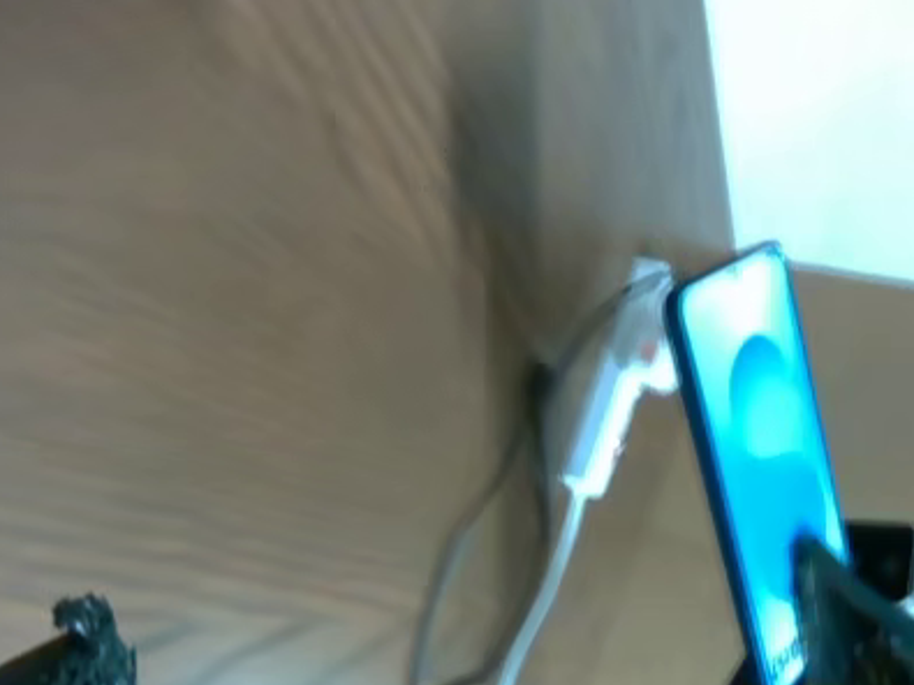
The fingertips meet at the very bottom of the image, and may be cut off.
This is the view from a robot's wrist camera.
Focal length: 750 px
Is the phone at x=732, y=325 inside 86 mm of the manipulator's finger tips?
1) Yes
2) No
2)
